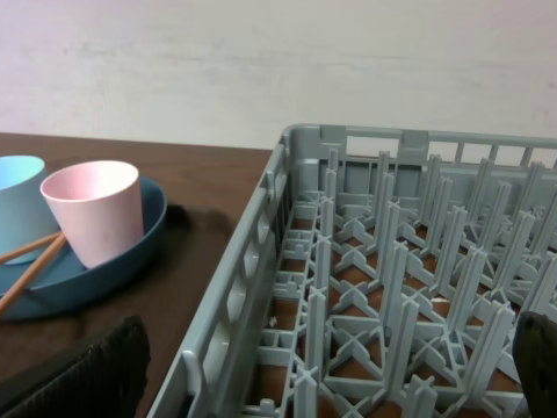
Would the light-blue cup at (2, 210) survive a crop that discards the right half of the image?
(A) yes (B) no
Answer: A
Which way in the image should the light-blue cup at (2, 210) be dragged so it ends up nearer the pink cup at (100, 218), right or left?
(A) right (B) left
Answer: A
As seen from the camera, a string stretched from the pink cup at (100, 218) to the gripper would run in which direction, left or right?
(A) left (B) right
Answer: B
